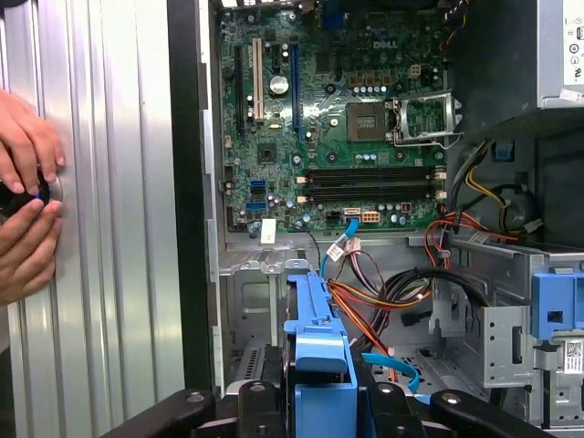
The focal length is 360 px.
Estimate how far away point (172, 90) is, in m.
0.242
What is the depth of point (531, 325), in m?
0.259
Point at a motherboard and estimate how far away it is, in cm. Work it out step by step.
Pixel: (338, 128)
Opposite edges: (222, 120), (448, 117)
Apparent size = sqrt((448 - 222)^2 + (120 - 117)^2) = 226 px
True size ≈ 24.3 cm
Depth = focal length * true size / apparent size = 360 * 24.3 / 226 = 38.7 cm
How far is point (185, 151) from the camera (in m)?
0.245
